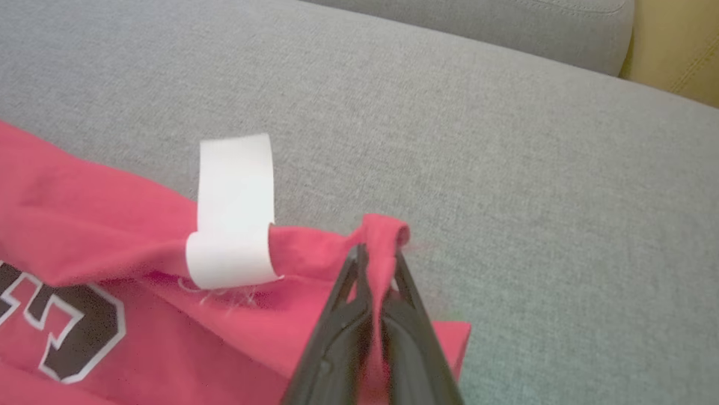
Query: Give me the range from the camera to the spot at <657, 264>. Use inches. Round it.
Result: 7
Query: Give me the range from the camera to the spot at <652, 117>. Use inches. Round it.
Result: 10
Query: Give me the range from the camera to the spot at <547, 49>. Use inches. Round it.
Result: 17
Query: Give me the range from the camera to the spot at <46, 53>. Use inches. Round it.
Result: 10
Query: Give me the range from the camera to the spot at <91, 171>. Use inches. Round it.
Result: 7
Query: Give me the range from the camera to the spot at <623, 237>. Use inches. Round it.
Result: 8
